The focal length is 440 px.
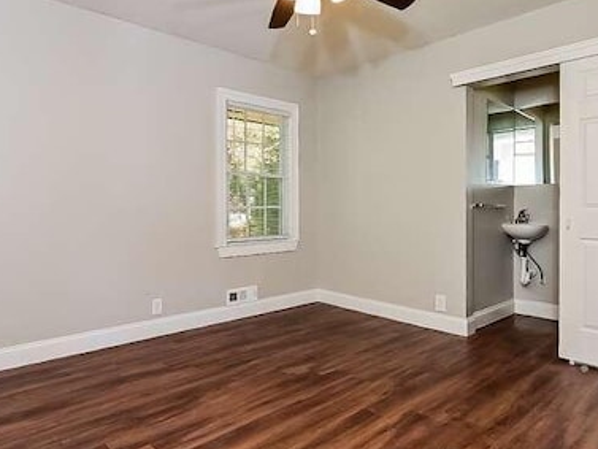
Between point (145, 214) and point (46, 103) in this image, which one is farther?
point (145, 214)

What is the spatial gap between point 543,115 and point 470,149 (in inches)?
55.8

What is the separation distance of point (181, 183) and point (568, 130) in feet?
10.2

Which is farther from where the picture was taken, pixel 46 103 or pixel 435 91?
pixel 435 91

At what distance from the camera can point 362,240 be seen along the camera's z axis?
473 cm

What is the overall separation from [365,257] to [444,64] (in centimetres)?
202

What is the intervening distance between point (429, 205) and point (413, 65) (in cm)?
134

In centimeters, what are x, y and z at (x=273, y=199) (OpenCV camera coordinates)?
(-28, -29, 485)

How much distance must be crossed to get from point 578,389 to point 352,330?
173cm

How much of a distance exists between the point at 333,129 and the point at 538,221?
2.33 m

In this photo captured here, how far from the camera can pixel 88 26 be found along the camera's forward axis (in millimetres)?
3336

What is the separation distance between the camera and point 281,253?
4.80 metres

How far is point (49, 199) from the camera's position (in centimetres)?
320

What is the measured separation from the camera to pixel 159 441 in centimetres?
218

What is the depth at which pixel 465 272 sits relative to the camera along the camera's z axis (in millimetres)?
3945

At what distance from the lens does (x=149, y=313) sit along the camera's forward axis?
12.4 ft

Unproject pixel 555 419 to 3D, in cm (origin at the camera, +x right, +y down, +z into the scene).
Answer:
(137, 104, 247)

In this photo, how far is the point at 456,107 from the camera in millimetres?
3925

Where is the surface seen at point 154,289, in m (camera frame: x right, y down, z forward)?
(-1.25, 0.55, 3.81)

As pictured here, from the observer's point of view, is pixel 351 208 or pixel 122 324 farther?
pixel 351 208

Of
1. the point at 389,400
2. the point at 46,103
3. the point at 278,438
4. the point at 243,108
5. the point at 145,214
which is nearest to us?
the point at 278,438

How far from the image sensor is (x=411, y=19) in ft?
11.6

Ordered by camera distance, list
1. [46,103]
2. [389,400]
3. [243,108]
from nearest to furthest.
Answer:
[389,400]
[46,103]
[243,108]
